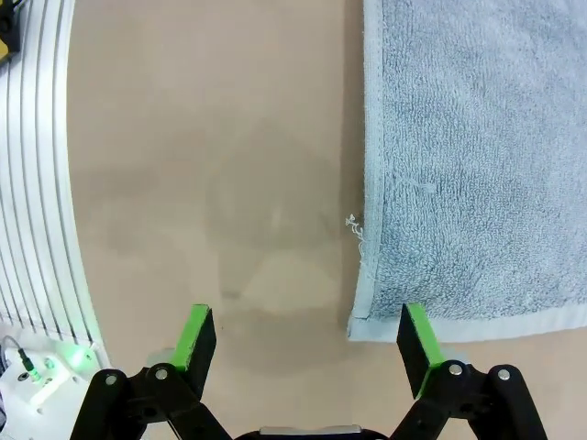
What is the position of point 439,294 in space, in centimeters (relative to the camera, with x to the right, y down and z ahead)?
(7.2, 3.4, 15.1)

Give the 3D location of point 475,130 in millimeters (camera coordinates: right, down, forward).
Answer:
(81, -43, 129)

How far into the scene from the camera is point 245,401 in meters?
0.18

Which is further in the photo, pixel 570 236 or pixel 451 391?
pixel 570 236

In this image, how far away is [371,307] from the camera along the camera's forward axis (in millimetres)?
154

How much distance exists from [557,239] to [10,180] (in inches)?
20.46

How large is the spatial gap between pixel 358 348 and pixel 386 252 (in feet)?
0.18

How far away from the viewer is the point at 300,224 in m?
0.15

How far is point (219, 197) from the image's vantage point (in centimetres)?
14.5

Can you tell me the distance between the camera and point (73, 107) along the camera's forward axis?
13.7 centimetres

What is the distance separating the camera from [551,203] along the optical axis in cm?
13.4

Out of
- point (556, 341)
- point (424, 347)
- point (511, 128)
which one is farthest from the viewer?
point (556, 341)

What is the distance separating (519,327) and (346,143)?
0.473 ft

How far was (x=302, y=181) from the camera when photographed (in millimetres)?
141

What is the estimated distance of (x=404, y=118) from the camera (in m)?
0.13

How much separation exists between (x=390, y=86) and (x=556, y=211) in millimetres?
110

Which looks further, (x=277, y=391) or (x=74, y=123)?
(x=277, y=391)

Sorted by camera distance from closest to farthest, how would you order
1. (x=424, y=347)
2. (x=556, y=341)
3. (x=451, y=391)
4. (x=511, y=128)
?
(x=451, y=391) < (x=424, y=347) < (x=511, y=128) < (x=556, y=341)

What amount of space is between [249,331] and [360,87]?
0.13 meters

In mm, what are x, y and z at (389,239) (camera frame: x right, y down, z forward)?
(42, 6, 142)

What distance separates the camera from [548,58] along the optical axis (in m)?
0.11

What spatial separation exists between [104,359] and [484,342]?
41.2cm

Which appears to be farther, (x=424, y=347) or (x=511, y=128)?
(x=511, y=128)
